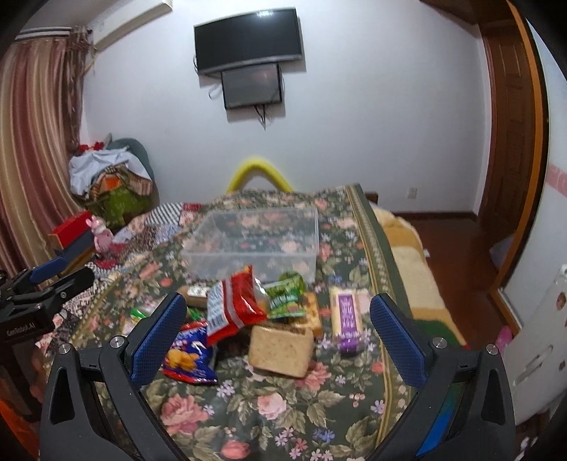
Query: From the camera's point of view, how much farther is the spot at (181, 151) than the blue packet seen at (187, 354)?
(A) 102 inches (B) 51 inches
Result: B
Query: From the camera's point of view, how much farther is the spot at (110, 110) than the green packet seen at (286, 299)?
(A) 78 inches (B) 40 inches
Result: B
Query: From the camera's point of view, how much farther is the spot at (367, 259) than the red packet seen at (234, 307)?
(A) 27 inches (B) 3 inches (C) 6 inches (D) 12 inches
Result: C
